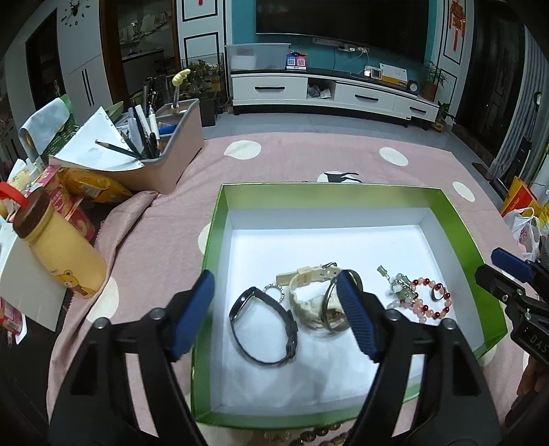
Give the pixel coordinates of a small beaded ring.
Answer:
[275, 292]

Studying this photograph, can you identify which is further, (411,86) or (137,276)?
(411,86)

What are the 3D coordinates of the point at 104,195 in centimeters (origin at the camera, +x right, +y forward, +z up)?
(-25.7, 24.2, 3.3)

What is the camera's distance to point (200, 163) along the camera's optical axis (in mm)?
358

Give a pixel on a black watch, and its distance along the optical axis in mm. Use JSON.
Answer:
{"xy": [264, 329], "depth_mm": 177}

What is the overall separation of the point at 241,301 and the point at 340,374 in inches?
4.53

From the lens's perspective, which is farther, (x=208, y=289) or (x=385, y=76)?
(x=385, y=76)

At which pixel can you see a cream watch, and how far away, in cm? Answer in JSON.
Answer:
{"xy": [311, 292], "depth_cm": 20.4}

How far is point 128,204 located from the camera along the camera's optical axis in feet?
0.84

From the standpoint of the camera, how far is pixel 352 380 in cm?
14.0

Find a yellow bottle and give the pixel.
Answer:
[62, 254]

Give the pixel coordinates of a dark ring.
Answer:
(437, 294)

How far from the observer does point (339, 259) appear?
230 millimetres

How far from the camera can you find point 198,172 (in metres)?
0.34

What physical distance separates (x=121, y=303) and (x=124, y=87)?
2683 millimetres

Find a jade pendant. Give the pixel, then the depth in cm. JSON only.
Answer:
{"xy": [400, 286], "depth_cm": 18.7}

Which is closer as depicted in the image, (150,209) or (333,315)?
(333,315)

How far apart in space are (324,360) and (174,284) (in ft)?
0.57

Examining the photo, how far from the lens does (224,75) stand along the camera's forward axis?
1477mm

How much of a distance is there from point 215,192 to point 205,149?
13.9 cm

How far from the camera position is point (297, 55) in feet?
4.36

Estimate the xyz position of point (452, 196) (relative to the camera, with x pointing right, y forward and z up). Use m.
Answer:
(0.367, 0.318, 0.044)

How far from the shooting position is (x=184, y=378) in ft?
0.46
